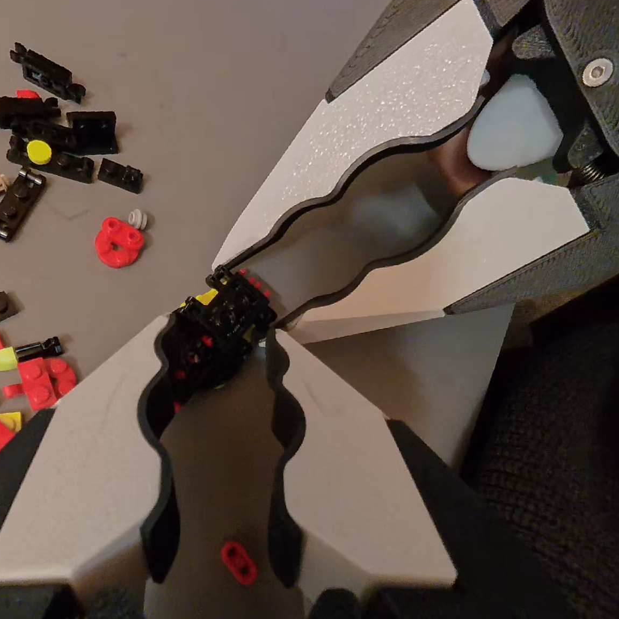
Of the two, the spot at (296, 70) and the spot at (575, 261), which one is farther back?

the spot at (296, 70)

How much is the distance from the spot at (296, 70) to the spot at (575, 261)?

164 mm

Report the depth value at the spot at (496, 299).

142 mm

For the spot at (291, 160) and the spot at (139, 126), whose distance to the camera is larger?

the spot at (139, 126)

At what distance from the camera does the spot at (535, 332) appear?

293 mm

